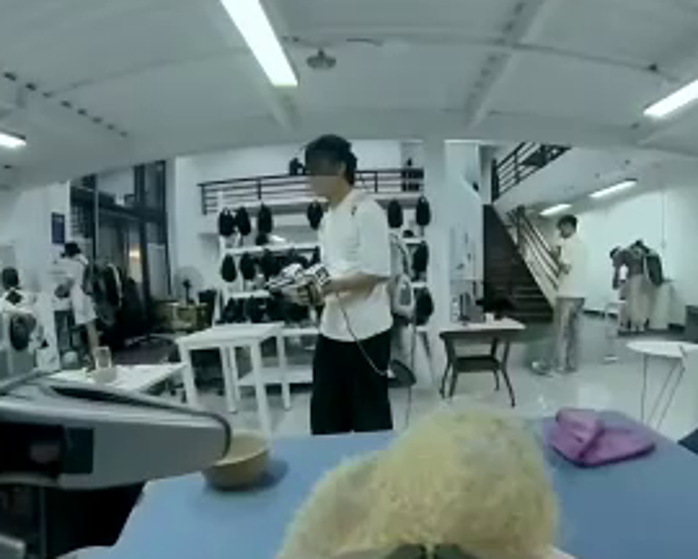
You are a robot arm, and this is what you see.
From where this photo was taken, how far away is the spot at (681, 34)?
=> Relative to the camera, the spot at (681, 34) sits at a depth of 77.9 in.
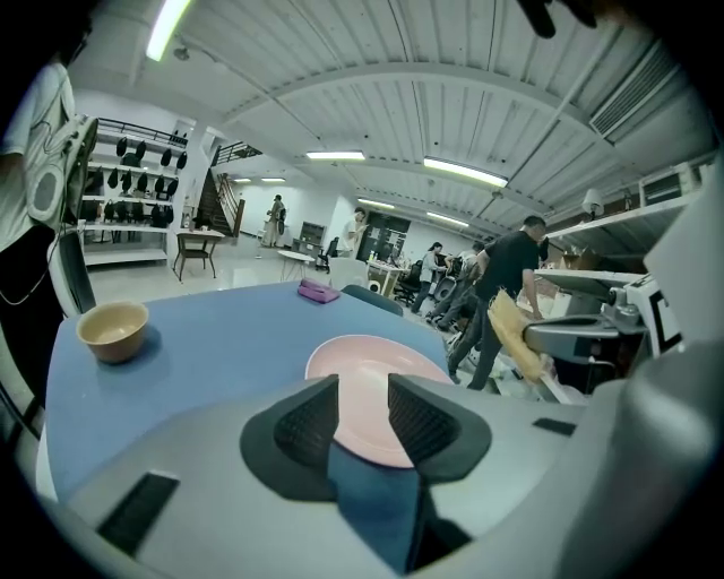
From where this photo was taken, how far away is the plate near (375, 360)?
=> Relative to the camera, the plate near (375, 360) sits at a depth of 12.2 in.
